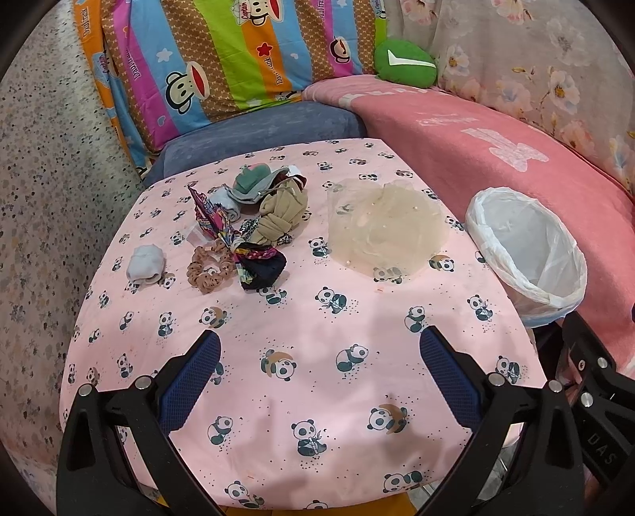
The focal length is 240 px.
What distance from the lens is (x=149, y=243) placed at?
374 mm

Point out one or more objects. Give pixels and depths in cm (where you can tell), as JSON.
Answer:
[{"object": "tan knotted cloth", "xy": [280, 222], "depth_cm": 30.5}, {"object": "blue seat", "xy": [258, 131], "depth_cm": 72.1}, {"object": "sheer beige net", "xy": [387, 234]}, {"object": "green cushion", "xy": [405, 68], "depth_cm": 93.6}, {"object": "pink panda tablecloth", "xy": [318, 377], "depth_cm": 21.1}, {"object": "striped monkey-print cushion", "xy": [238, 60], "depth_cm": 71.0}]

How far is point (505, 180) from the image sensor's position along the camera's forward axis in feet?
1.26

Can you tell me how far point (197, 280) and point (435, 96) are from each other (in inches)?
43.73

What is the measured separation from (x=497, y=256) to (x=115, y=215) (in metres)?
1.06

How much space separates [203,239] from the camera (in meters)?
0.35

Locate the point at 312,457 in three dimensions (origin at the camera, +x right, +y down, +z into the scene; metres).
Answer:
(-0.005, 0.171, 0.158)

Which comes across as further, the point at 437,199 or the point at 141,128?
the point at 141,128

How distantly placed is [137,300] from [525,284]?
0.54 m

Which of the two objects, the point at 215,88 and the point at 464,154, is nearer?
the point at 464,154

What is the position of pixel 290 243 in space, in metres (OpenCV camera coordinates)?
(-0.039, -0.020, 0.335)

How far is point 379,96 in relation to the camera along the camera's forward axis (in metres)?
0.75

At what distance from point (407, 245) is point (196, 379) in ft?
0.96

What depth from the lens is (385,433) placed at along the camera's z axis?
0.548ft

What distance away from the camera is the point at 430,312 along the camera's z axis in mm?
244

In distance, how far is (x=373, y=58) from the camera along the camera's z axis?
38.71 inches

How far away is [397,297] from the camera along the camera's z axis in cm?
26.2

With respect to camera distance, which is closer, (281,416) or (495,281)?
(281,416)
